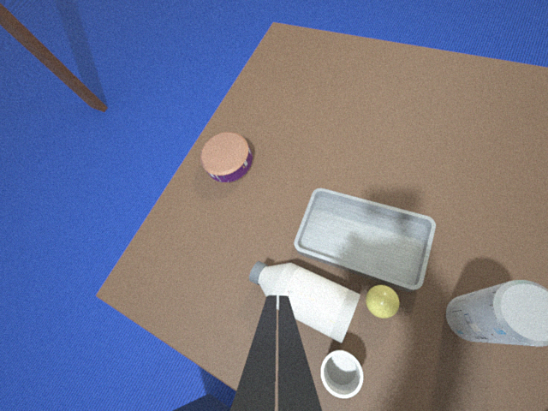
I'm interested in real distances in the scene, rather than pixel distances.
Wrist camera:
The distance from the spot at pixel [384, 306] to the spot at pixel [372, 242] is 9.5 cm.
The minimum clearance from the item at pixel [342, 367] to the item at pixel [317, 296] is 0.8 cm.
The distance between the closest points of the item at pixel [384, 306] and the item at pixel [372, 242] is 0.6 cm.
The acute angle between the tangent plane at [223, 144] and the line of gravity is 90°.
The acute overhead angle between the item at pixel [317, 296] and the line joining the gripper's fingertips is 26°.
